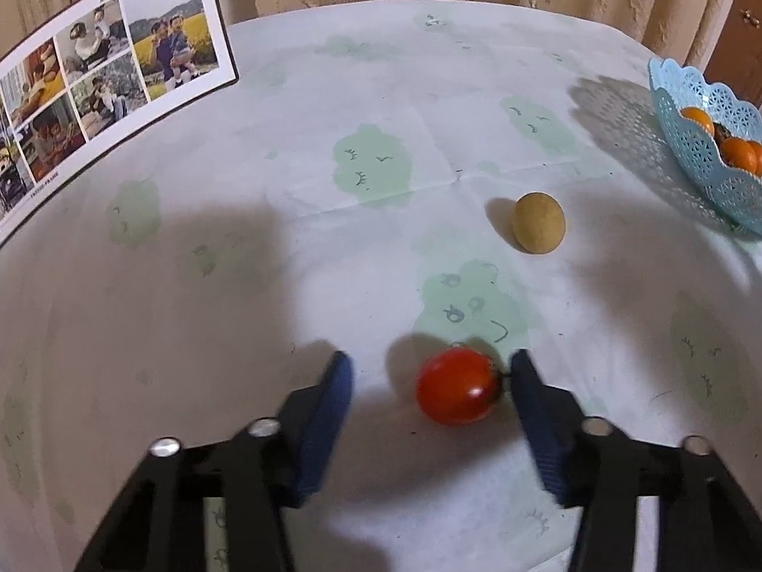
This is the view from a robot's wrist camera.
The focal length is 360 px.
To place the small tan fruit at column 539, row 225 at the horizontal centre of the image, should we move it left or right? Answer: left
To reach the small tan fruit at column 539, row 225 in this image, which way should the red tomato at column 458, row 387 go vertically? Answer: up
Camera-relative depth: does the red tomato at column 458, row 387 move closer or farther to get to the small tan fruit at column 539, row 225? Answer: farther
Looking at the gripper camera image, is the red tomato at column 458, row 387 wider than 4 centimetres? Answer: no
